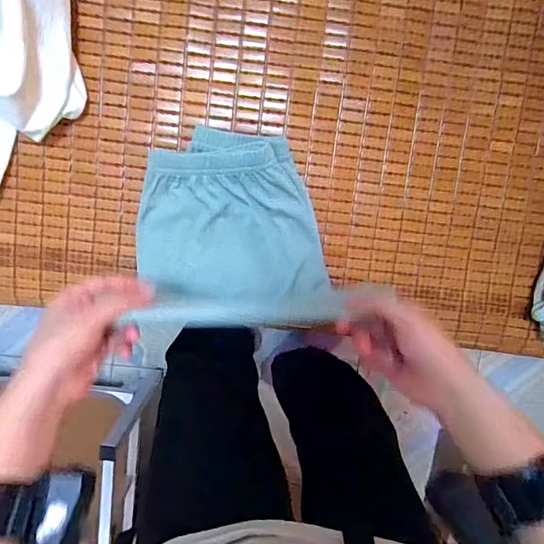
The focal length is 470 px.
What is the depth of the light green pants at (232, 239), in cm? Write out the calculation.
Edges: (124, 315), (344, 315)
Real size ≈ 27.4 cm
Apparent size = 344 - 124 = 220 px
Depth = focal length · real size / apparent size = 470 · 27.4 / 220 = 58.5 cm
